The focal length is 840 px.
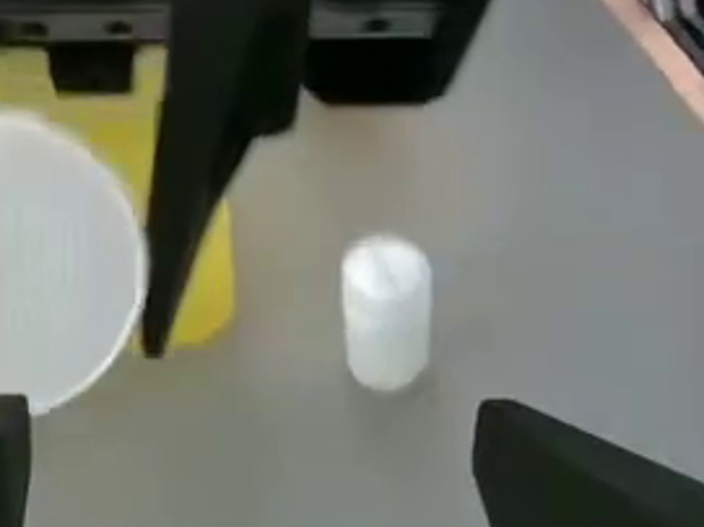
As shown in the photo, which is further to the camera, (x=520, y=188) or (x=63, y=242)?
(x=520, y=188)

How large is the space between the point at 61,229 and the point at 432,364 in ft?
0.813

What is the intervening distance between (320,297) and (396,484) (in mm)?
90

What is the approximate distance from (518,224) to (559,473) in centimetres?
29.9

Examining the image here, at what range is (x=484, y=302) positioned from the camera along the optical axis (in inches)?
14.11

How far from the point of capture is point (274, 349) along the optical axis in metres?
0.347

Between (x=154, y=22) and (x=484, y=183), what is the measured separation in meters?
0.244

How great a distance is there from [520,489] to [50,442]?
10.45 inches

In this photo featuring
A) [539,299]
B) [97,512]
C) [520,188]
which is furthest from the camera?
[520,188]

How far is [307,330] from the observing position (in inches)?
13.89

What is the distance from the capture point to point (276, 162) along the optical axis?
419 mm

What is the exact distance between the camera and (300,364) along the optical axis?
13.47 inches

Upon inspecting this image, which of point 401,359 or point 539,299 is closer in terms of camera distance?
point 401,359

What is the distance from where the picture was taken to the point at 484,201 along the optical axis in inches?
15.55

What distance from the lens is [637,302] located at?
355 mm

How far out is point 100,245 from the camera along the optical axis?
107 mm

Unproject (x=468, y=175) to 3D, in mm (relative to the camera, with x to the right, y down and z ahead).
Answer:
(51, -40, 405)

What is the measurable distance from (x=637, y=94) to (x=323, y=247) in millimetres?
171

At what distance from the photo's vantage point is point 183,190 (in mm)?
156

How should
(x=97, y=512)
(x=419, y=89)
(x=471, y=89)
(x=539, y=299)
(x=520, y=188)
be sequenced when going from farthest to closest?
(x=471, y=89) → (x=520, y=188) → (x=539, y=299) → (x=97, y=512) → (x=419, y=89)

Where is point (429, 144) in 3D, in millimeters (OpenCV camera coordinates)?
(35, -57, 421)

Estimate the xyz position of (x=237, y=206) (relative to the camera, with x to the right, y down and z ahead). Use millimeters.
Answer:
(-55, -27, 401)

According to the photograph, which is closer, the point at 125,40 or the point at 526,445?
the point at 526,445
